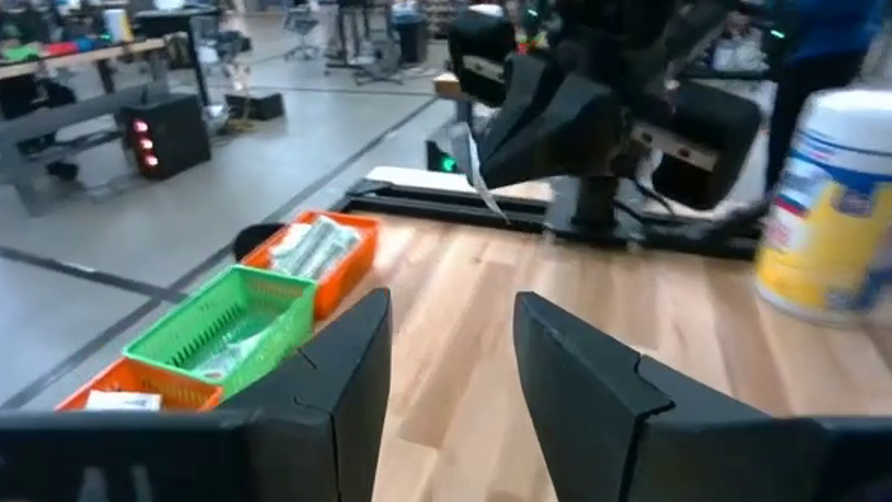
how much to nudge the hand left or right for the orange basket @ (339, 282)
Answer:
9.4 centimeters left.
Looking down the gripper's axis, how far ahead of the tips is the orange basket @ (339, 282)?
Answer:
39.6 centimeters.
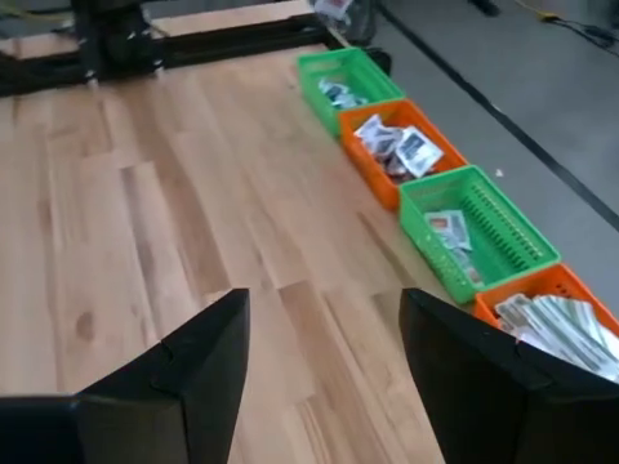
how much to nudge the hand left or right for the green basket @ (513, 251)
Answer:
24.1 centimeters right.
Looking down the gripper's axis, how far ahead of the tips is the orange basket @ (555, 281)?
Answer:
28.9 centimeters.
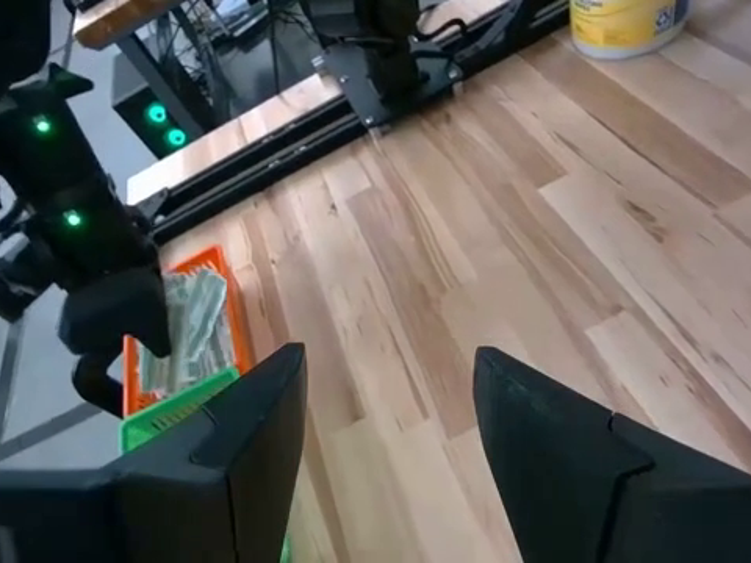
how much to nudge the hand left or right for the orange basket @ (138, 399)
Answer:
19.8 centimeters left.
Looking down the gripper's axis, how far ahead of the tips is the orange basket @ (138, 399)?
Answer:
27.8 centimeters.
